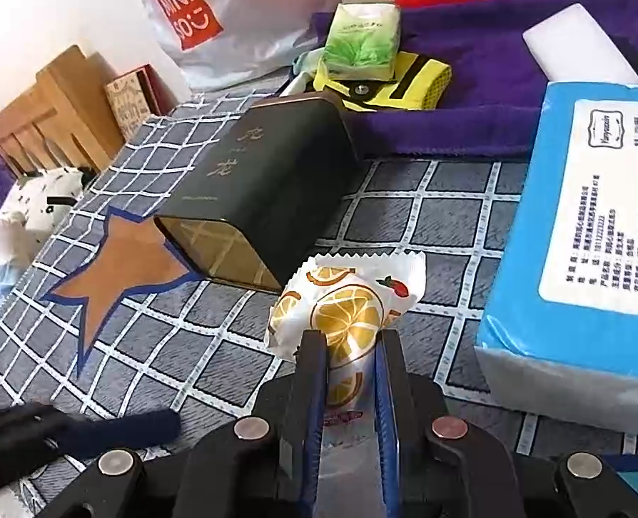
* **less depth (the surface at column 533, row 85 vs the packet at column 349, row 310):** packet at column 349, row 310
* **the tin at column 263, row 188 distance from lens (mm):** 228
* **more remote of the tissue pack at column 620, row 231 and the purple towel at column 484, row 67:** purple towel
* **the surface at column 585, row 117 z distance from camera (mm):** 165
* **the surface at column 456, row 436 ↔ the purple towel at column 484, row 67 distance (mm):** 337
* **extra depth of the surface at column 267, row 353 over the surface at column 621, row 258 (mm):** 111
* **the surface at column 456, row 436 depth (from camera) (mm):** 77
